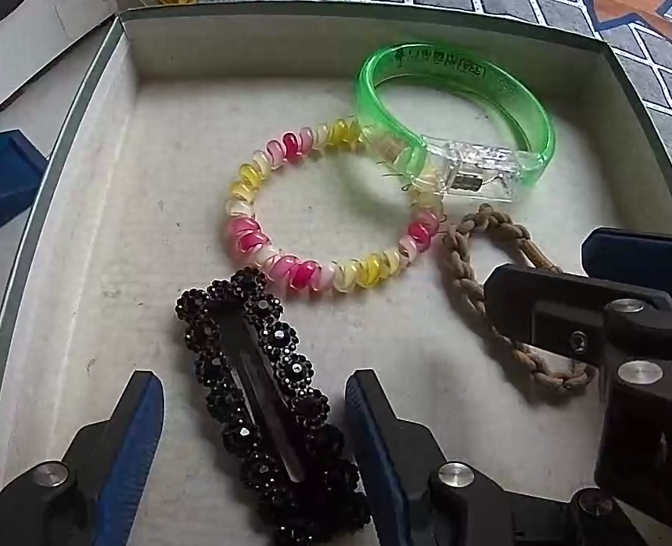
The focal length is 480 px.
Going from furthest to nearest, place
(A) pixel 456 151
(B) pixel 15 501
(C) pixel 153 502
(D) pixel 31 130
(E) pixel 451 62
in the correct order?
(D) pixel 31 130 > (E) pixel 451 62 > (A) pixel 456 151 > (C) pixel 153 502 > (B) pixel 15 501

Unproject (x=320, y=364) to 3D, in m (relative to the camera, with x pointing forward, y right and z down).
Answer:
(0.135, -0.004, 0.026)

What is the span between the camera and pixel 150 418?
0.103 meters

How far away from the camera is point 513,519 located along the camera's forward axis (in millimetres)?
69

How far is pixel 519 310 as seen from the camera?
11.7 centimetres

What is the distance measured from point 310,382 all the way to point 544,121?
0.128 meters

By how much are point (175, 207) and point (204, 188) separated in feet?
0.040

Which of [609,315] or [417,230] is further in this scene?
[417,230]

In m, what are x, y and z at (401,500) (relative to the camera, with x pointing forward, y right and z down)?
(0.076, 0.012, 0.039)

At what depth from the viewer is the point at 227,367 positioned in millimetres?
125

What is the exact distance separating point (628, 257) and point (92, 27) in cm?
123.6

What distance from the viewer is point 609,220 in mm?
169

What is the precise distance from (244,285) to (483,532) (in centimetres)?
9.4

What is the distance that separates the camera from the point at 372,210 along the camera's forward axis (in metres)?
0.159

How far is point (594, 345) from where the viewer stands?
0.292 feet

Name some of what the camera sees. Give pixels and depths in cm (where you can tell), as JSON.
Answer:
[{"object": "green bangle", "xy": [453, 108]}, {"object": "pink-and-yellow coil bracelet", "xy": [328, 210]}, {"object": "black beaded hair clip", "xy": [273, 413], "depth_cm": 12.3}, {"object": "tan braided band", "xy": [463, 278]}, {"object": "open box", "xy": [93, 100], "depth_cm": 14.5}]

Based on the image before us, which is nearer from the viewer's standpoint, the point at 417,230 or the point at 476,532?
the point at 476,532

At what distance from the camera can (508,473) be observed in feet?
0.413
